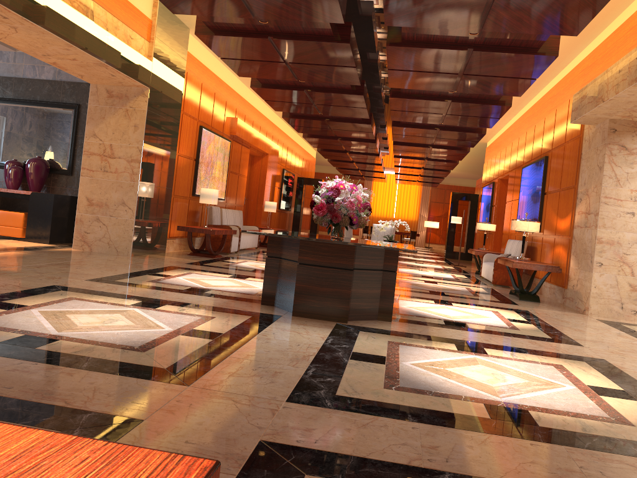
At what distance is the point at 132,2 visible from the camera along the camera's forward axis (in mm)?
8307

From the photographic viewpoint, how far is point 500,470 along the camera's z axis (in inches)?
86.5

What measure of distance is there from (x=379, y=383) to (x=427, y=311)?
10.7 feet

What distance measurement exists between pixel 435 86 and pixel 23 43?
6006 millimetres

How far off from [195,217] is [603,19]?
817 centimetres

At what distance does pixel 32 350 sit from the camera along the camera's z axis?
124 inches

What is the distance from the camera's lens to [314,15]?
6448mm

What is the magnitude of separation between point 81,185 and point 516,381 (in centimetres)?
770

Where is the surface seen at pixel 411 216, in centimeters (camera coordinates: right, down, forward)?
(543, 0, 3217)

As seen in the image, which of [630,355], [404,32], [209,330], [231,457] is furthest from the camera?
[404,32]

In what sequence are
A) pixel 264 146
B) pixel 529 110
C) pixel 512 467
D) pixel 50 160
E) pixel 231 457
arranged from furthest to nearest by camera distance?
pixel 264 146 → pixel 529 110 → pixel 50 160 → pixel 512 467 → pixel 231 457

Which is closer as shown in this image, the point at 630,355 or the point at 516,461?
the point at 516,461

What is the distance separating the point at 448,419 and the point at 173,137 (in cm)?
837

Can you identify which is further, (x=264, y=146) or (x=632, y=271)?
(x=264, y=146)

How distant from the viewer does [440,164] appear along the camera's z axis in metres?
19.2

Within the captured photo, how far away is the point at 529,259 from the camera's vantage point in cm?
907

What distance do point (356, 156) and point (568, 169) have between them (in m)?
10.8

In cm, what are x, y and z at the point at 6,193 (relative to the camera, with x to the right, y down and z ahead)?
(-566, -43, 1001)

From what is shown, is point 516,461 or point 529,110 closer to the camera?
point 516,461

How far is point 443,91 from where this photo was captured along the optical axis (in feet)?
30.3

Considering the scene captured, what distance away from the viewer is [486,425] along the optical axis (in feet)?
8.88

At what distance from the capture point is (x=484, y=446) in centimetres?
243

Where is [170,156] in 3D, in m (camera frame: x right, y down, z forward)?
(-2.68, -1.09, 9.96)
